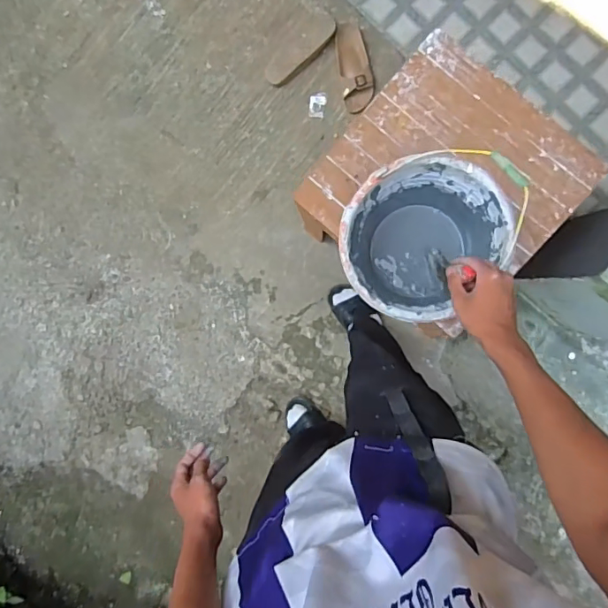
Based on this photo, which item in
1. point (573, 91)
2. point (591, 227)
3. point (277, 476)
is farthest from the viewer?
point (573, 91)

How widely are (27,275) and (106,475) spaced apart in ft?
2.242

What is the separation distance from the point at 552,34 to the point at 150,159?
3.993ft

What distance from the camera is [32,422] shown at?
1567mm

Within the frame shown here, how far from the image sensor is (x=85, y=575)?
1526mm

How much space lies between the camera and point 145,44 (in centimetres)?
155.7

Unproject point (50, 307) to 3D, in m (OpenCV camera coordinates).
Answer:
(-0.802, 0.013, 1.583)

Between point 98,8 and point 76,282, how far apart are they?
871mm

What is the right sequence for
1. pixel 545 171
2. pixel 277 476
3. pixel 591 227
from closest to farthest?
pixel 277 476 → pixel 545 171 → pixel 591 227

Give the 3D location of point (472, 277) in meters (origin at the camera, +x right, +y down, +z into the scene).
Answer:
(0.220, -0.034, 0.653)

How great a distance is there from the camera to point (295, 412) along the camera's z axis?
149.8cm

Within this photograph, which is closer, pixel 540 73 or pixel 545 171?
pixel 545 171

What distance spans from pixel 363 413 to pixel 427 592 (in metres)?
0.428

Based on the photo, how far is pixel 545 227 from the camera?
978 mm

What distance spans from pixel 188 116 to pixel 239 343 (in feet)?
2.356

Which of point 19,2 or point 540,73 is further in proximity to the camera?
point 19,2

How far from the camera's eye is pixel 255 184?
152.7cm

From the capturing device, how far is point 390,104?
102.7 cm

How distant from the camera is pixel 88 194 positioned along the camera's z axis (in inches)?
62.15

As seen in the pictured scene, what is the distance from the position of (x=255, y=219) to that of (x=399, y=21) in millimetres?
703

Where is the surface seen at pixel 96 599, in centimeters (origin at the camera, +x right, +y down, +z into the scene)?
(-62.8, 89.6, 151.4)

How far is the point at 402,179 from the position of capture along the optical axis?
2.908 feet
